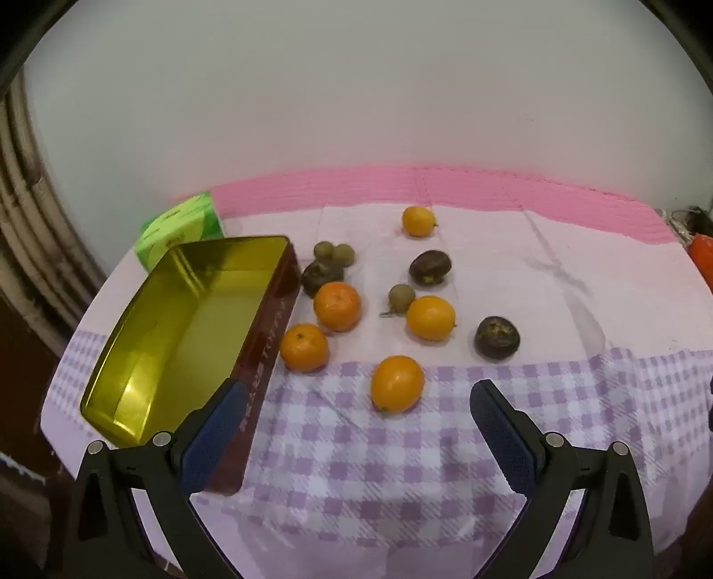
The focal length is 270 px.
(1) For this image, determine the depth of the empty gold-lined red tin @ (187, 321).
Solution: 26.7 centimeters
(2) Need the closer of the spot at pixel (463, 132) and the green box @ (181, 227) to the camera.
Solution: The green box @ (181, 227)
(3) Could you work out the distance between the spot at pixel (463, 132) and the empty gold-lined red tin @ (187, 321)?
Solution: 51.9 centimeters
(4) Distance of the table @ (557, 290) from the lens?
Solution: 24.7 centimeters
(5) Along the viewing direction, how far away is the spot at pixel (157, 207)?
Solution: 56.3 centimeters
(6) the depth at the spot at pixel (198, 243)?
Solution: 28.4 centimeters
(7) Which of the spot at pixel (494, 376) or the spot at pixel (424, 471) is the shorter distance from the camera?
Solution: The spot at pixel (424, 471)
